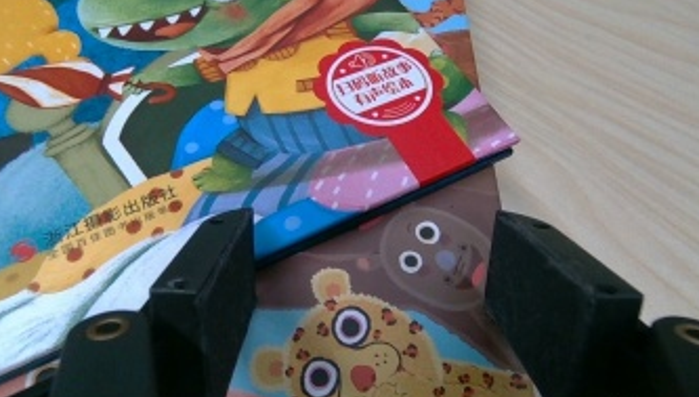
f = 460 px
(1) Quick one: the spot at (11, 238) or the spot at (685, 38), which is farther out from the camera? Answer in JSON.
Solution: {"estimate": "spot at (685, 38)"}
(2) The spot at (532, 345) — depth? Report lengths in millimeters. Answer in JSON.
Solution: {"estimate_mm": 80}
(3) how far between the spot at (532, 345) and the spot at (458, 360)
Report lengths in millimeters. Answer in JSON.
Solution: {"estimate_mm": 26}
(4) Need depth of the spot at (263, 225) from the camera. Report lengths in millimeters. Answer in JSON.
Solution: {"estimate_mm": 92}
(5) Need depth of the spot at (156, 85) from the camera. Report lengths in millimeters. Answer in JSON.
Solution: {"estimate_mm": 110}
